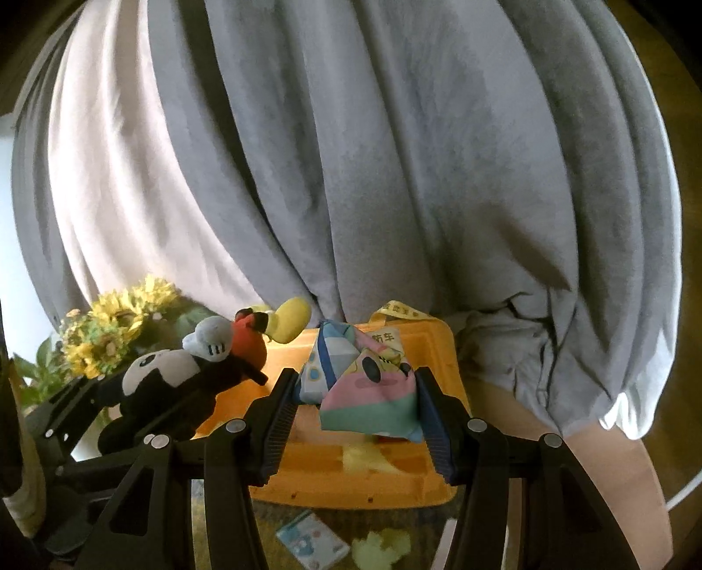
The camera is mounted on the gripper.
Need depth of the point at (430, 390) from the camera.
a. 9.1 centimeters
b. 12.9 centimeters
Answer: a.
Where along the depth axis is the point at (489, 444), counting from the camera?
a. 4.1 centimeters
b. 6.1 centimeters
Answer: b.
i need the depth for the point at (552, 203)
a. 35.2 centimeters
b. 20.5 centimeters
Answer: b.
